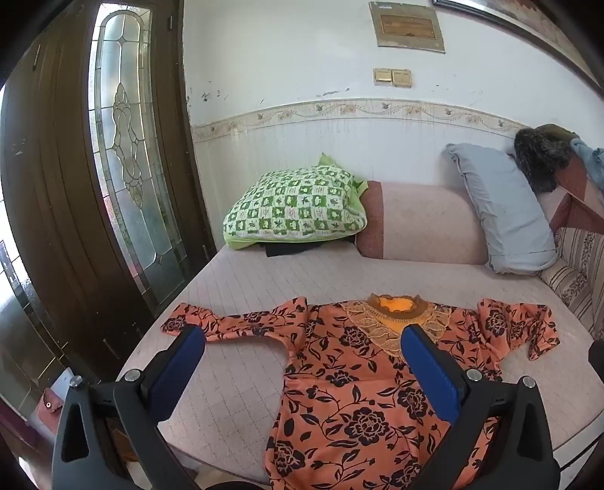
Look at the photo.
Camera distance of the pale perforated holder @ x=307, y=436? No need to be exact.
I can't see the pale perforated holder here.

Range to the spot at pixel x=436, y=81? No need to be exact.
The range from the camera to the spot at pixel x=436, y=81 is 64 cm.

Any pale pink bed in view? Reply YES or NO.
YES

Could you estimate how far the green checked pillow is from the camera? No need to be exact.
From the look of it, the green checked pillow is 69 cm from the camera.

